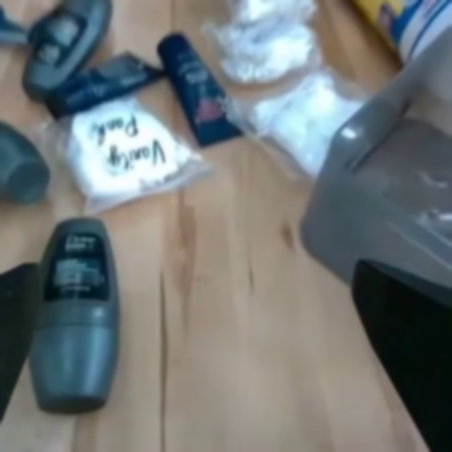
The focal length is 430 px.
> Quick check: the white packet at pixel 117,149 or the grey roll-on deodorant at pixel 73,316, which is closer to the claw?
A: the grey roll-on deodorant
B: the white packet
A
